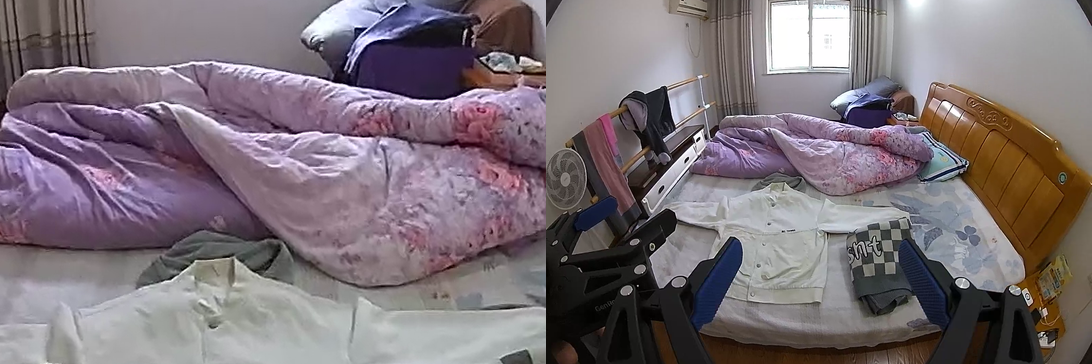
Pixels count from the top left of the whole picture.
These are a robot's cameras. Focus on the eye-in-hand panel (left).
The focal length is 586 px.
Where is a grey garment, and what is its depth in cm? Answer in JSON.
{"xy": [219, 252], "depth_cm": 128.1}
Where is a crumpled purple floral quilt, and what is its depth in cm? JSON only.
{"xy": [314, 167], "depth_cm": 135.9}
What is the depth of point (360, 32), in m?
3.206
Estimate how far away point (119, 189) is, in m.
1.347
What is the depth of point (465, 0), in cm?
321.6
